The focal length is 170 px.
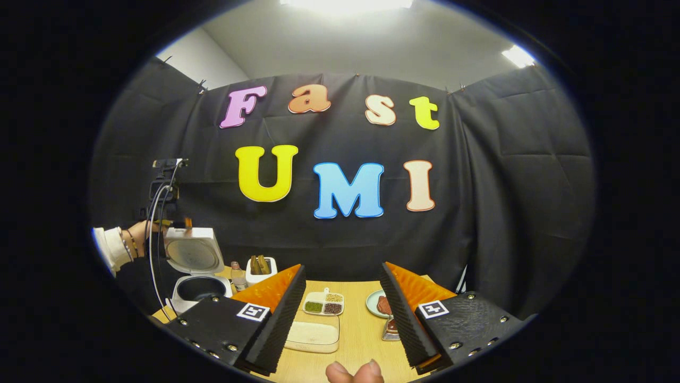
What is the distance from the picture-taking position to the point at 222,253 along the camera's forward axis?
2.413 ft

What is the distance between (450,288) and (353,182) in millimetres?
957

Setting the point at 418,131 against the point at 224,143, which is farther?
the point at 418,131

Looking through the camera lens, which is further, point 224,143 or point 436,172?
point 436,172

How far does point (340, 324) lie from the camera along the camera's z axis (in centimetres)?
41.0

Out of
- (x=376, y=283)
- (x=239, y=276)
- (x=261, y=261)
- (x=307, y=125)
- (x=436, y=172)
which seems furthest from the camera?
(x=436, y=172)

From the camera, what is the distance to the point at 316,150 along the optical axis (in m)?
0.81

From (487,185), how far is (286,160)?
109.1cm

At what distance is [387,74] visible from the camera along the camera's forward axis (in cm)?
98.9

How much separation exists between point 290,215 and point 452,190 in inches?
37.42

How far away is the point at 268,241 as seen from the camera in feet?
2.56

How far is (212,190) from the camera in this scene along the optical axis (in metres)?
0.72

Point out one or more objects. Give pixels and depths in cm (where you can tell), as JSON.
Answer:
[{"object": "wooden table", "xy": [361, 340]}, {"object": "small divided dish", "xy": [323, 303], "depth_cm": 52.4}, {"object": "small bottle", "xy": [238, 276], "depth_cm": 46.4}, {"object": "chopstick holder", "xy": [260, 268], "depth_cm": 53.3}, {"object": "little plate", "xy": [378, 304], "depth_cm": 52.0}, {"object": "rice cooker", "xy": [195, 276]}]

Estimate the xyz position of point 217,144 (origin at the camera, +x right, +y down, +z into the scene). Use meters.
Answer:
(-0.693, -0.313, 0.717)

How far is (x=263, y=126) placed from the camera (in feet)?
2.49

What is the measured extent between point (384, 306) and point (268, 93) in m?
1.31

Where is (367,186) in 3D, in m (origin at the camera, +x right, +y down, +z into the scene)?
(0.124, -0.049, 0.852)

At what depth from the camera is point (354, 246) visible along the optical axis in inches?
33.09
